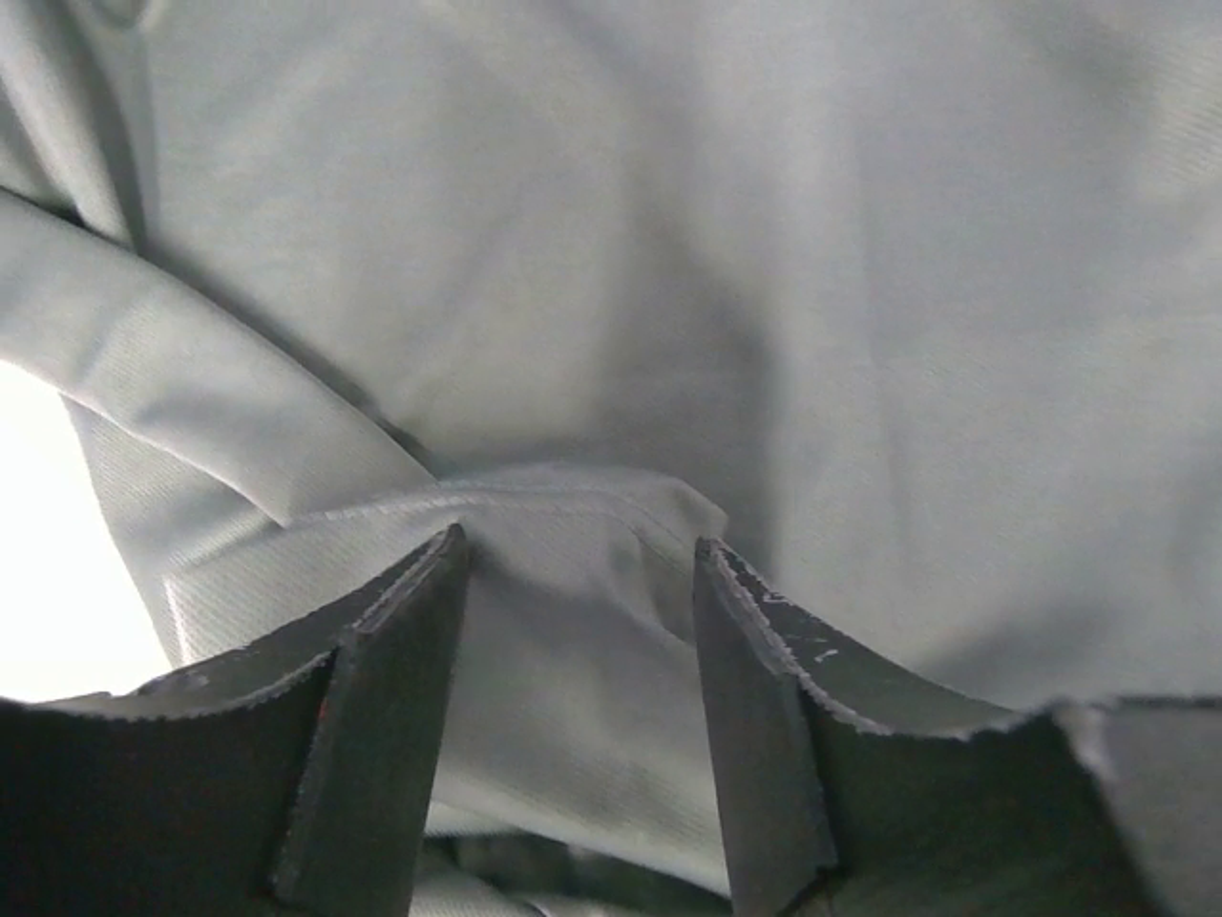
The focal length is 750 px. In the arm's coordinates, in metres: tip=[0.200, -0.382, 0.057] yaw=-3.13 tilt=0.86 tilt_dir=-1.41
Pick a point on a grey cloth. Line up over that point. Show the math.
Grey cloth: at (541, 272)
Spot straight below the gripper: (580, 551)
Gap right in the image ≈ -0.018 m
Gap up in the image ≈ 0.064 m
Image right, in the arm's axes = (cos(yaw), sin(yaw)) = (cos(-3.13), sin(-3.13)) = (-1.000, -0.012)
Image up, in the arm's axes = (-sin(yaw), cos(yaw)) = (0.012, -1.000)
Move = gap right * image right + gap up * image up = -0.018 * (-1.000, -0.012) + 0.064 * (0.012, -1.000) = (0.019, -0.064) m
Goal = tip + move = (0.200, -0.382) + (0.019, -0.064) = (0.219, -0.446) m
Length of the move = sqrt(0.019^2 + (-0.064)^2) = 0.067 m
Lined up already (within 0.02 m)? 0.067 >= 0.02, so no
